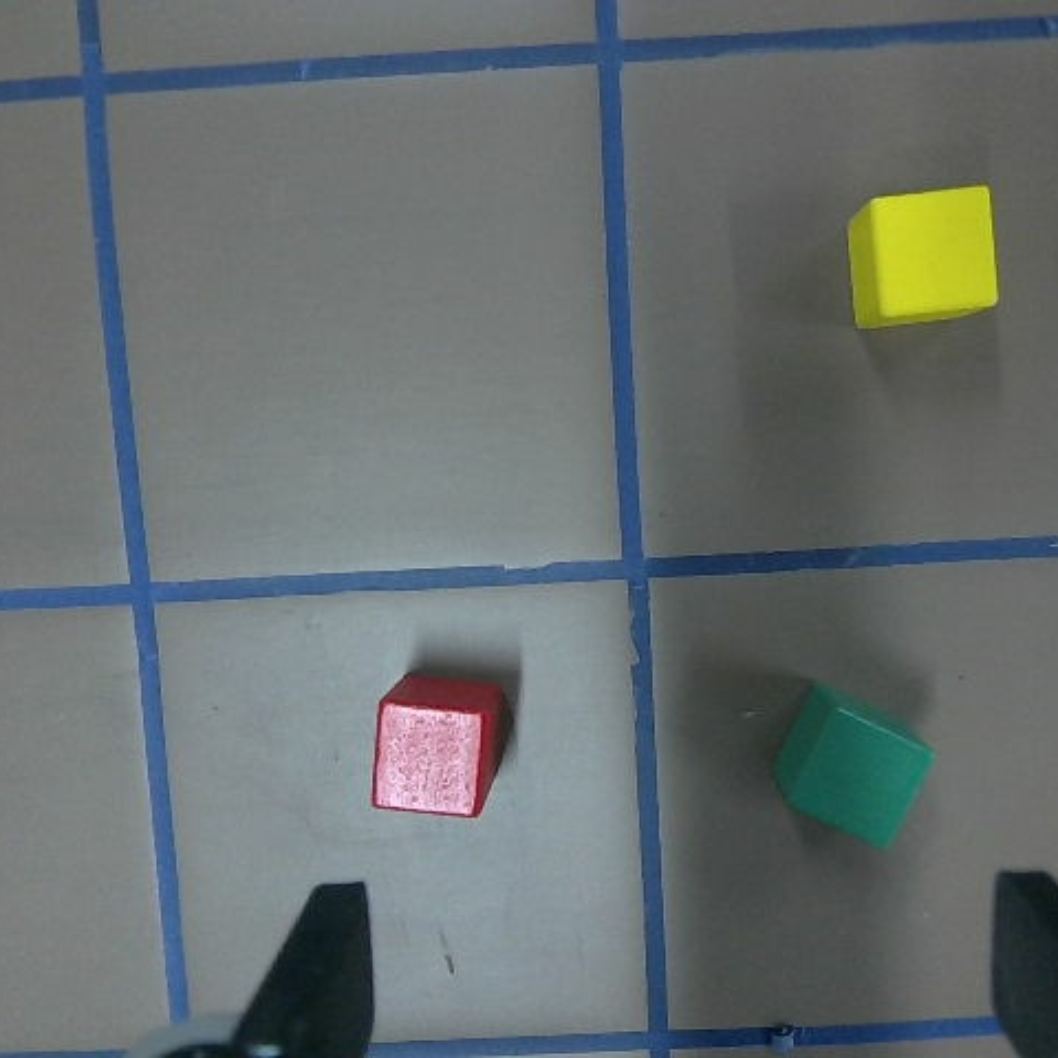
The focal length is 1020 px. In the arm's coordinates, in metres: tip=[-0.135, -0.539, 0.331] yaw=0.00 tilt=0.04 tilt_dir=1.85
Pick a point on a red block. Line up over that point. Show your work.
Red block: pixel (439, 726)
Where the gripper would land: (634, 603)
Error right in the image ~ -0.087 m
Error up in the image ~ -0.046 m
Image right, in the arm's axes = (cos(yaw), sin(yaw)) = (cos(0.00), sin(0.00)) = (1.000, 0.000)
Image up, in the arm's axes = (-sin(yaw), cos(yaw)) = (0.000, 1.000)
Move = error right * image right + error up * image up = -0.087 * (1.000, 0.000) + (-0.046) * (0.000, 1.000) = (-0.087, -0.046) m
Goal = tip + move = (-0.135, -0.539) + (-0.087, -0.046) = (-0.222, -0.585) m
Length of the move = sqrt((-0.087)**2 + (-0.046)**2) = 0.098 m
Lined up before the move (within 0.02 m)? 0.098 >= 0.02, so no
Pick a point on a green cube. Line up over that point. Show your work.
Green cube: pixel (849, 765)
Where the gripper would land: (634, 603)
Error right in the image ~ 0.092 m
Error up in the image ~ -0.066 m
Image right, in the arm's axes = (cos(yaw), sin(yaw)) = (cos(0.00), sin(0.00)) = (1.000, 0.000)
Image up, in the arm's axes = (-sin(yaw), cos(yaw)) = (0.000, 1.000)
Move = error right * image right + error up * image up = 0.092 * (1.000, 0.000) + (-0.066) * (0.000, 1.000) = (0.092, -0.066) m
Goal = tip + move = (-0.135, -0.539) + (0.092, -0.066) = (-0.043, -0.605) m
Length of the move = sqrt(0.092**2 + (-0.066)**2) = 0.113 m
Lined up before the move (within 0.02 m)? 0.113 >= 0.02, so no
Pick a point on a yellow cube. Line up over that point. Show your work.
Yellow cube: pixel (920, 247)
Where the gripper would land: (634, 603)
Error right in the image ~ 0.121 m
Error up in the image ~ 0.156 m
Image right, in the arm's axes = (cos(yaw), sin(yaw)) = (cos(0.00), sin(0.00)) = (1.000, 0.000)
Image up, in the arm's axes = (-sin(yaw), cos(yaw)) = (0.000, 1.000)
Move = error right * image right + error up * image up = 0.121 * (1.000, 0.000) + 0.156 * (0.000, 1.000) = (0.121, 0.156) m
Goal = tip + move = (-0.135, -0.539) + (0.121, 0.156) = (-0.014, -0.383) m
Length of the move = sqrt(0.121**2 + 0.156**2) = 0.197 m
Lined up before the move (within 0.02 m)? 0.197 >= 0.02, so no
